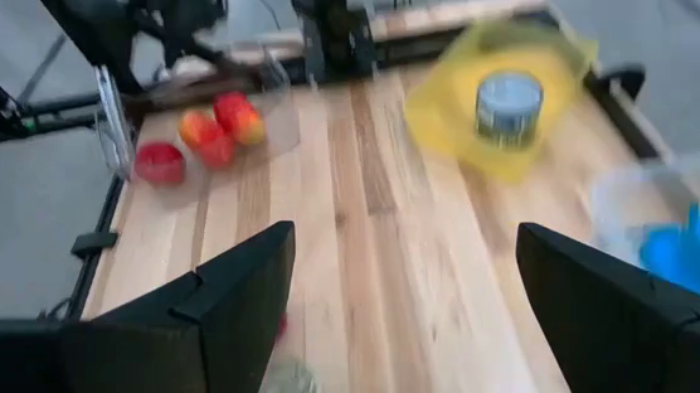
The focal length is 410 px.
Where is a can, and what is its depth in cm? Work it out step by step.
Location: (509, 92)
Opposite edges: (476, 110), (539, 110)
Apparent span = 539 - 476 = 63 px
Actual span ≈ 8.0 cm
Depth = focal length × actual span / apparent span = 410 × 8.0 / 63 = 52.1 cm
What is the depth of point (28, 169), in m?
1.90
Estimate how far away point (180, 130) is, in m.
0.60
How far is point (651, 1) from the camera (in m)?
2.20
